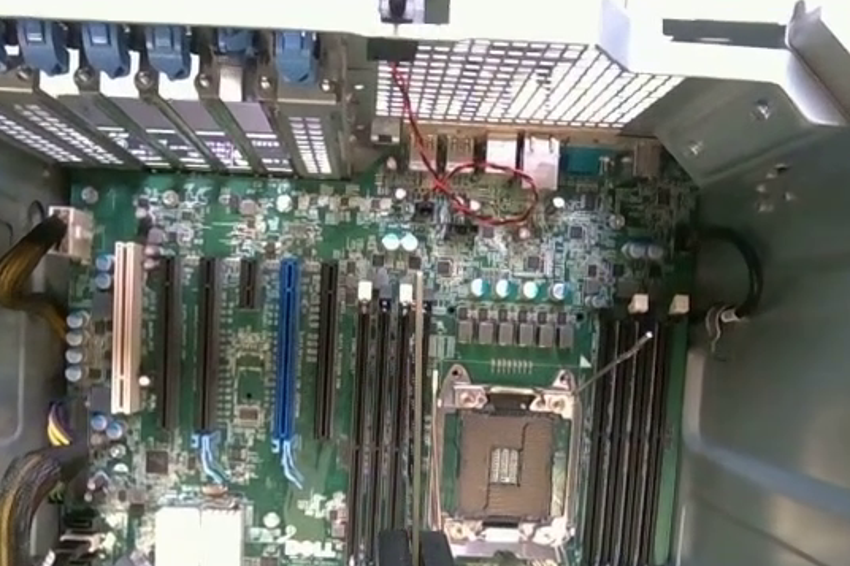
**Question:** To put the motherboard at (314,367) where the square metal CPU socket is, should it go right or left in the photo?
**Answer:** right

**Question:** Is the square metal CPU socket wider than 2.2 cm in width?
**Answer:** yes

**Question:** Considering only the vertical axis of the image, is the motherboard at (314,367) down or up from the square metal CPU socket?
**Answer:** up

